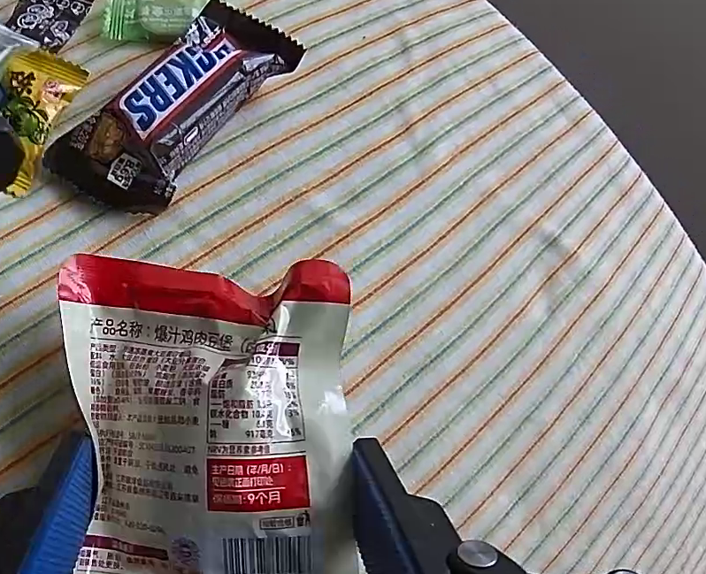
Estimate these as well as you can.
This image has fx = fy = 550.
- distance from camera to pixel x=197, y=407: 10.3 centimetres
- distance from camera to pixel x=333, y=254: 16.1 centimetres
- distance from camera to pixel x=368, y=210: 17.1 centimetres
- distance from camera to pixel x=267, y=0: 19.0 centimetres
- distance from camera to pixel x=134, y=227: 14.2 centimetres
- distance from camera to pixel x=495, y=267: 18.1 centimetres
